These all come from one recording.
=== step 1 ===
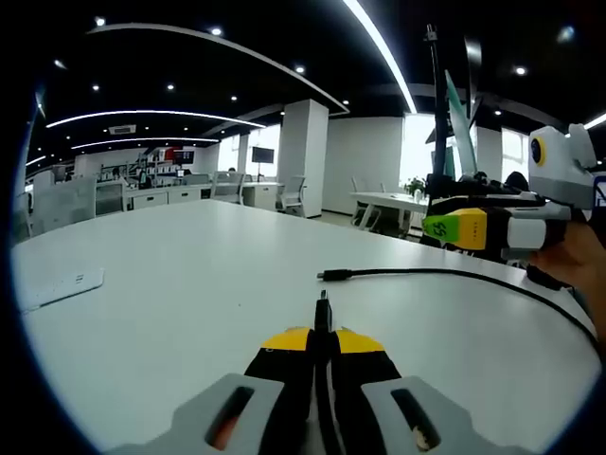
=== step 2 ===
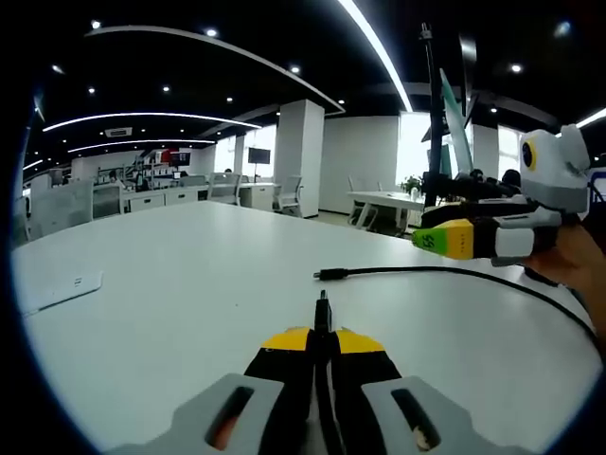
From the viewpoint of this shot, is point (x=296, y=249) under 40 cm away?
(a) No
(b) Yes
b
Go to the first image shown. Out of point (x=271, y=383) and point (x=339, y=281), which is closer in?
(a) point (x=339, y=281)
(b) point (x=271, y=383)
b
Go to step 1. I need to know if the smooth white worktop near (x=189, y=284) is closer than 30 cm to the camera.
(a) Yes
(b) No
a
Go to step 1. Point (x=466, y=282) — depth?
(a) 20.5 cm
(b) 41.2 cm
a
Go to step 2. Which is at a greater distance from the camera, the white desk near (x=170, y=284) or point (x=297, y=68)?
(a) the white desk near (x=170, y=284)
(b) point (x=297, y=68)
b
